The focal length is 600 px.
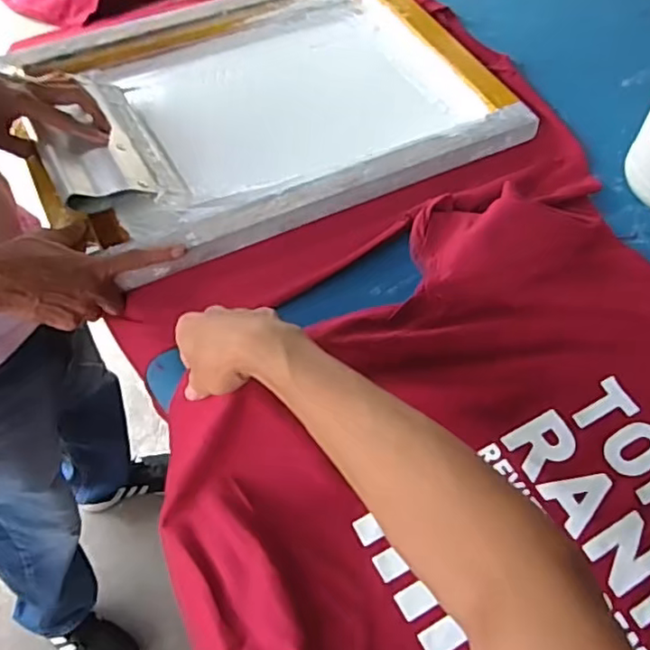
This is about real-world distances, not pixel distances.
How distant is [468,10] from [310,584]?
935mm

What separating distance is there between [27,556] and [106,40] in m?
0.801

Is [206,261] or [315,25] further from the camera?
[315,25]

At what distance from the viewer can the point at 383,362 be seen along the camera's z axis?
0.563 meters

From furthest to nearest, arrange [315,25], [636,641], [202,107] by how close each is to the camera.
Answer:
[315,25] → [202,107] → [636,641]

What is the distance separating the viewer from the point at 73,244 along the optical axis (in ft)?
2.236

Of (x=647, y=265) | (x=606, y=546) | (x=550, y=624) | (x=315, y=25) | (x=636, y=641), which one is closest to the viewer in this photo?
(x=550, y=624)

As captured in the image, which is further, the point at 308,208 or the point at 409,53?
the point at 409,53

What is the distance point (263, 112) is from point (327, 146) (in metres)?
0.113

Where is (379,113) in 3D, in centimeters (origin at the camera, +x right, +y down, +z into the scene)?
(8.1, -29.5, 86.7)

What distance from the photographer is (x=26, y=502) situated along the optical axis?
88.3cm

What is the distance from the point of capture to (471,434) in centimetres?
57.2

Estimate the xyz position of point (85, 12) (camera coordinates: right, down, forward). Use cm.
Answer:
(-36.1, -47.4, 99.0)

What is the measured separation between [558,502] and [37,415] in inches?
26.32

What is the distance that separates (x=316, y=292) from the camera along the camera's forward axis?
704 millimetres

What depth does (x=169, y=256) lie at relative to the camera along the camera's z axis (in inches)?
26.58

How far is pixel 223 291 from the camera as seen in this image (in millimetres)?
701

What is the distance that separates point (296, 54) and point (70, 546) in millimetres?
858

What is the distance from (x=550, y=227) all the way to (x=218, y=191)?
40.4 cm

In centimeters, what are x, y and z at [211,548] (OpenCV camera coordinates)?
(-9.3, 18.9, 50.1)

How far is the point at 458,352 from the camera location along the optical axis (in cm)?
60.6

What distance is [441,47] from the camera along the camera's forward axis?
2.959ft

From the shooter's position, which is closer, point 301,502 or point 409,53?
point 301,502
